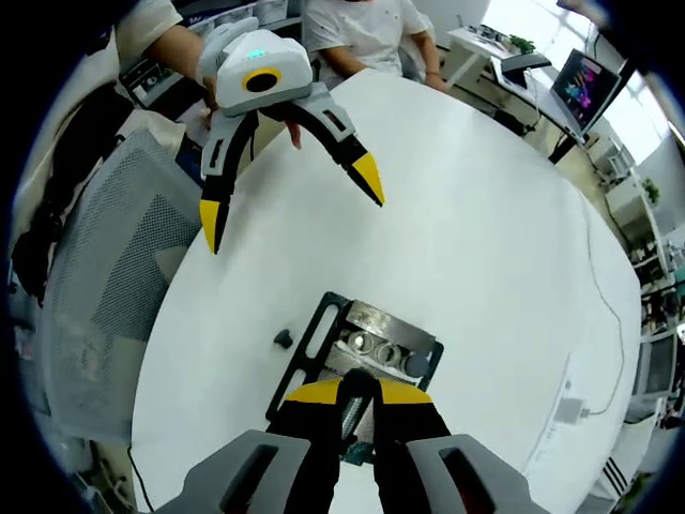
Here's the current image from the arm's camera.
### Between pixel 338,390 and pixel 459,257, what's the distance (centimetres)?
Best guess: 22.1 centimetres.

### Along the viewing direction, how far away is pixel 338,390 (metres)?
Looks like 0.093 metres.

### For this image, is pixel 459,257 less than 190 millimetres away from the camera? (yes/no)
No

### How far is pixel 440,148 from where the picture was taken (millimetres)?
Maybe 304 millimetres.

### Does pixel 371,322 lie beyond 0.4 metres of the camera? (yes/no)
No

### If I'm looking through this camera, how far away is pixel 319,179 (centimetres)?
26.7 centimetres from the camera.

